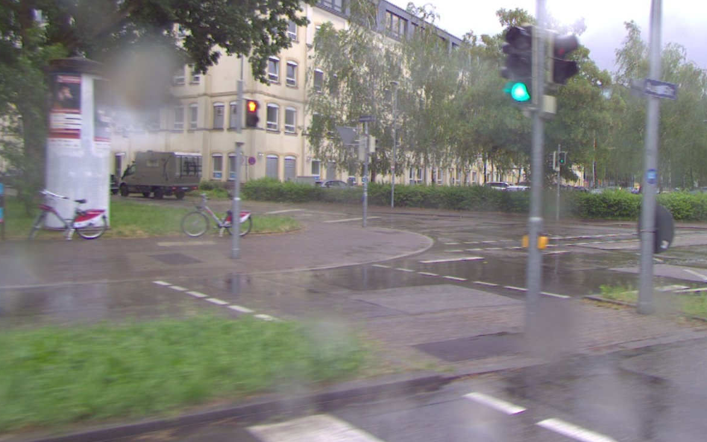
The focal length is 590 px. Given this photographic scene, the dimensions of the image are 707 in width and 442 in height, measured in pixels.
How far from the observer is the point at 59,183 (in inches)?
587

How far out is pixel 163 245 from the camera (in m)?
13.4

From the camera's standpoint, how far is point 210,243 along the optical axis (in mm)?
13813

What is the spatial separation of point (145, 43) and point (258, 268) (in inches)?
682

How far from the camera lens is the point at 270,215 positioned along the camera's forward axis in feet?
65.6

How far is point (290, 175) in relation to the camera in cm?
4154

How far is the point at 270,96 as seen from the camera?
47.7 m

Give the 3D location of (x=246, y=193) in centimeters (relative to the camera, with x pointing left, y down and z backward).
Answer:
(738, -191, -4261)

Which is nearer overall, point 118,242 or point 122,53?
point 118,242

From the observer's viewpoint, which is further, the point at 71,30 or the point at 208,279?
the point at 71,30

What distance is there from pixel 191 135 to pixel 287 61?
31.8 ft

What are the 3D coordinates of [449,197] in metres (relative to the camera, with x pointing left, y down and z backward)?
(-5.49, -1.29, -33.34)

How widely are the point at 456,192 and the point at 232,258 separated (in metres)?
22.5

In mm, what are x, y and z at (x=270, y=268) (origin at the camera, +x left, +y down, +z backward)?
(1473, 807, -11119)

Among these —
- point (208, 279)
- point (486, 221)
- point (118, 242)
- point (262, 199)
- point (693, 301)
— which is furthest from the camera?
point (262, 199)

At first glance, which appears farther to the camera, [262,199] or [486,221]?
[262,199]

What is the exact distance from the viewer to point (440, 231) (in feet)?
111

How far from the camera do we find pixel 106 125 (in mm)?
15473

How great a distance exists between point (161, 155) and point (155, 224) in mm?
26844

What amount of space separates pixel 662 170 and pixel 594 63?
28.5 meters

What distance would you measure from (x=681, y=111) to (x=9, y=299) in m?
38.1

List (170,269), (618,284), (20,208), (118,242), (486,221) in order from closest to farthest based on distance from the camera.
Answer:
(618,284) → (170,269) → (118,242) → (20,208) → (486,221)

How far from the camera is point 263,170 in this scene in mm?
43775
